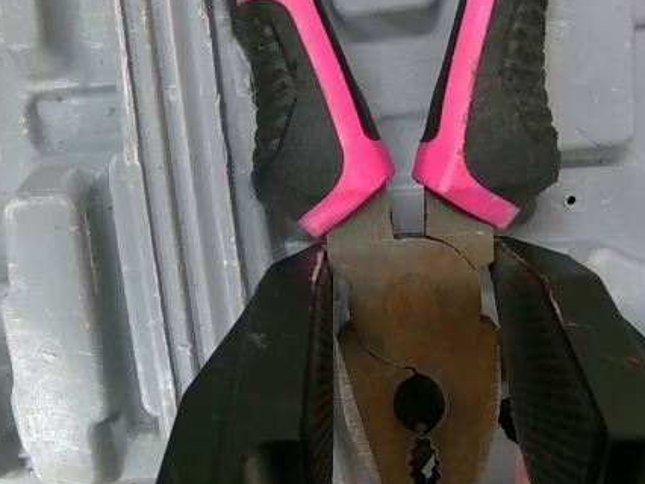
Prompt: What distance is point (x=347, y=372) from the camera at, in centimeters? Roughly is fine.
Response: Depth: 10 centimeters.

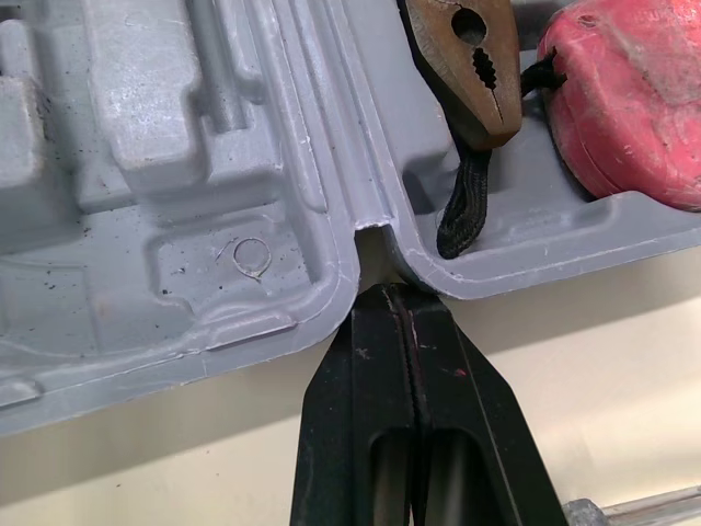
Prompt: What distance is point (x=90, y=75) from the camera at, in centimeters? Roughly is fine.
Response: Depth: 8 centimeters.

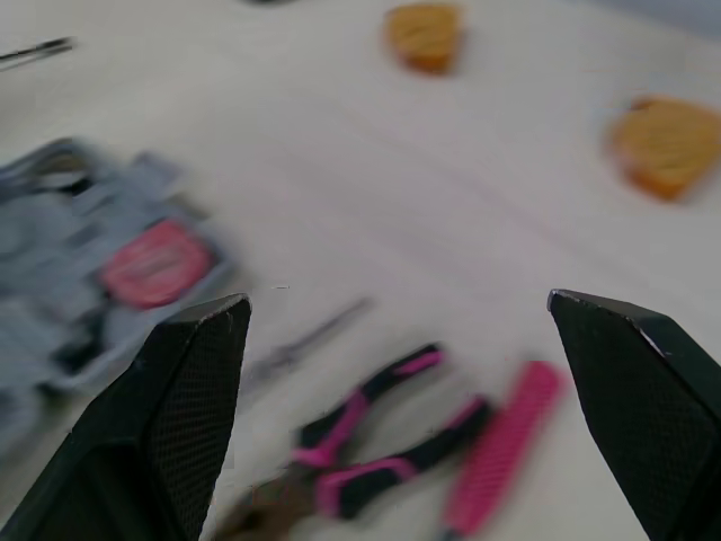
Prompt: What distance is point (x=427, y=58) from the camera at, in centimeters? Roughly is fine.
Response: Depth: 44 centimeters.

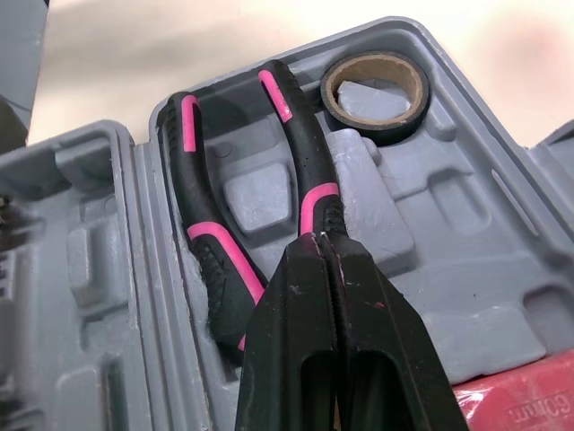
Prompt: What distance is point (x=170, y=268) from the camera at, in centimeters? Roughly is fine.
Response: Depth: 12 centimeters.

